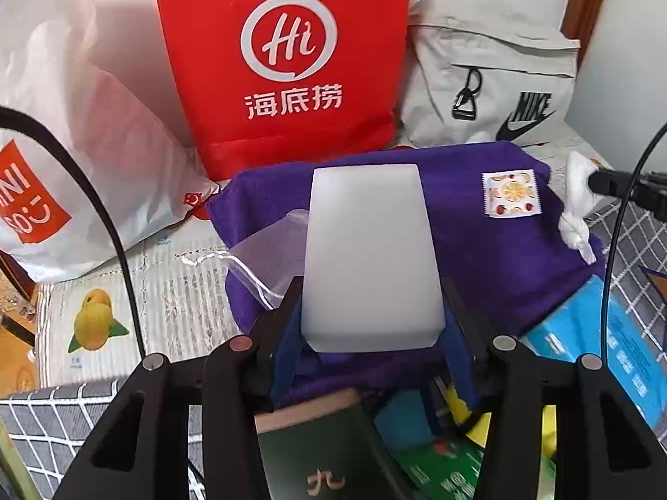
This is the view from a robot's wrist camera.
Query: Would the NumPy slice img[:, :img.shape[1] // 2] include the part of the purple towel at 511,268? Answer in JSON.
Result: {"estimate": "no"}
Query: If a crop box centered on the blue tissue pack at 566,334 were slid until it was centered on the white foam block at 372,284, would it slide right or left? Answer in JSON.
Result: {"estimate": "left"}
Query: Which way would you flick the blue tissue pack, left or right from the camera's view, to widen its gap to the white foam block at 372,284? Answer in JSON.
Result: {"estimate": "right"}
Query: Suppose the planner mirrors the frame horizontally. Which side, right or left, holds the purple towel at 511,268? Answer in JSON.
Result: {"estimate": "left"}
